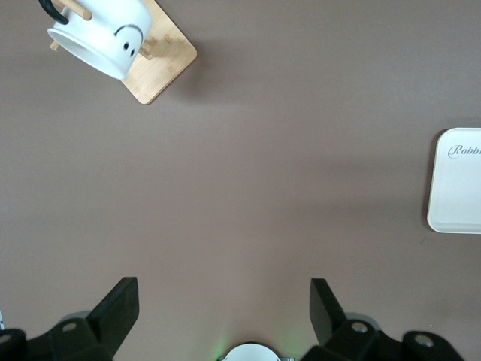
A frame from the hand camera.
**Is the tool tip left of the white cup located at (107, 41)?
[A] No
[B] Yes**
[A] No

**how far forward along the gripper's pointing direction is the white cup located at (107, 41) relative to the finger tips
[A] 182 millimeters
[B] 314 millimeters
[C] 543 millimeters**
[A] 182 millimeters

